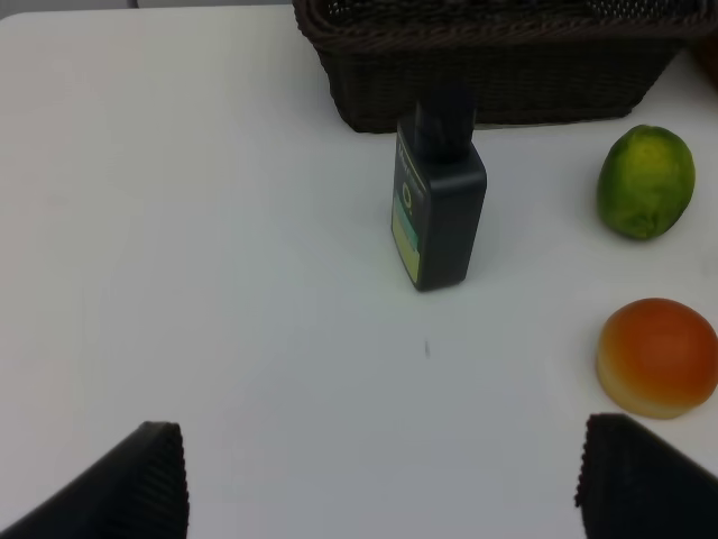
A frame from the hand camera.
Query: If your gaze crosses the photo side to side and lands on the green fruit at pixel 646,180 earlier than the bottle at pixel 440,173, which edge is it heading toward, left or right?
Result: left
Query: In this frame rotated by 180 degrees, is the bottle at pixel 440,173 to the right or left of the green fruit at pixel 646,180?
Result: right
